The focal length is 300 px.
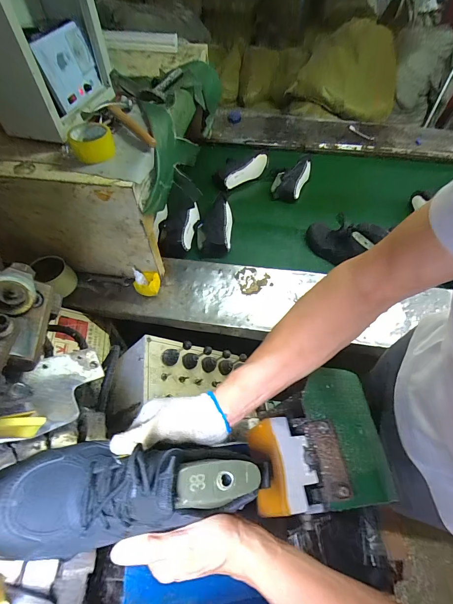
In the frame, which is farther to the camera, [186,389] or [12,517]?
[186,389]

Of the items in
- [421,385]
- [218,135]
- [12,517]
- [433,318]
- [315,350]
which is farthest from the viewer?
[218,135]

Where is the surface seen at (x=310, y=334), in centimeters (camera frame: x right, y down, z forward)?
(10.5, 4.0, 37.1)

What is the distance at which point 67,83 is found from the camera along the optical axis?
0.753 metres

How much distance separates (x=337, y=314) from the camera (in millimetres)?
369

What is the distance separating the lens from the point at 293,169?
125.1 cm

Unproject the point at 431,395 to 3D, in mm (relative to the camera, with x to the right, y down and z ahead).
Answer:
(287, 131, 416)

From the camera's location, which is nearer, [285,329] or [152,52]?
[285,329]

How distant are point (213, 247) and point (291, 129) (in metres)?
0.790

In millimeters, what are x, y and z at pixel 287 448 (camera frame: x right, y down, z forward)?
(74, 178, 361)

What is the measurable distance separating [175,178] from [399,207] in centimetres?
115.1

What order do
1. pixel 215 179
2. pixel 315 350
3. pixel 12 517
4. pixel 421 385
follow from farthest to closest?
pixel 215 179
pixel 421 385
pixel 315 350
pixel 12 517

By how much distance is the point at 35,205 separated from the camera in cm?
74.3

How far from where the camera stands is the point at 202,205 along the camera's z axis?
3.510 feet

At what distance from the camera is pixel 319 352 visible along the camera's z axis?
381mm

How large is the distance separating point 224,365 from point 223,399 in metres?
0.451

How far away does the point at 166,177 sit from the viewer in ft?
2.732

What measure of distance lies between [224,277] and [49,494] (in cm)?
73.6

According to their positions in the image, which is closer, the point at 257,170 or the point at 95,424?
the point at 95,424

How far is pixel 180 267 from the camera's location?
0.966m

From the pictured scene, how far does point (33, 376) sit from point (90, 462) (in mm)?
128

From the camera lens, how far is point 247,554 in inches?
11.69

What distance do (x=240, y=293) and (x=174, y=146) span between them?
464 mm
